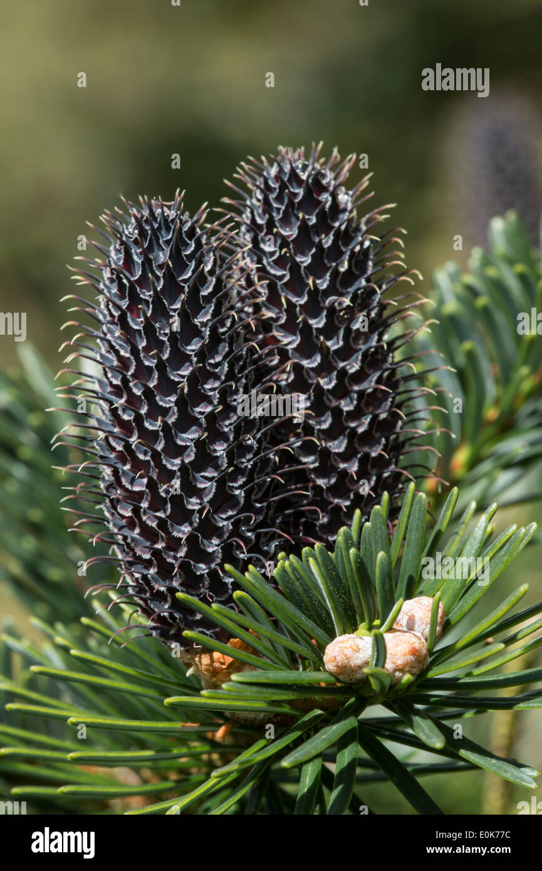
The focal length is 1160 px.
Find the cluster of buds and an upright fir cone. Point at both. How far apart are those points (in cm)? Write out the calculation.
Cluster of buds: at (396, 643), depth ≈ 18.2 cm
Upright fir cone: at (174, 413), depth ≈ 19.3 cm
Gap across the image ≈ 5.1 cm
Depth gap = 19.3 − 18.2 = 1.1 cm
Straight-line distance = √(gap across the image² + depth gap²) = √(5.1² + 1.1²) = 5.2 cm
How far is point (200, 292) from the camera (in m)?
0.20
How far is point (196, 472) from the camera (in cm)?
19.5
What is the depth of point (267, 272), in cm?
20.9
